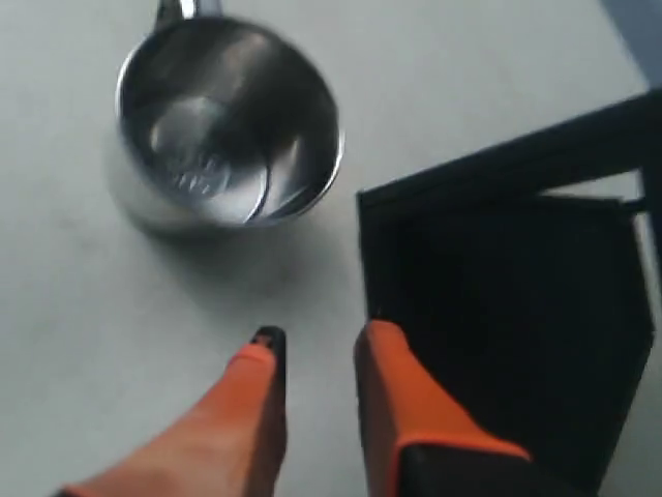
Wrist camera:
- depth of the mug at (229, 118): 23.6 cm
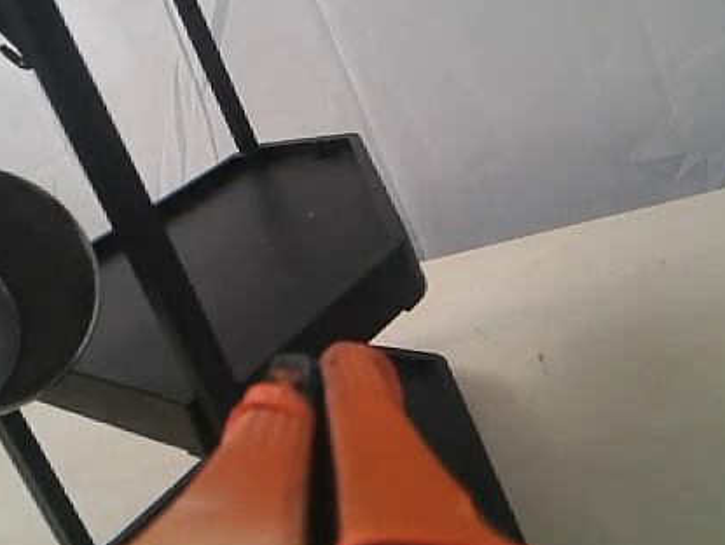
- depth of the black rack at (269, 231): 40.2 cm
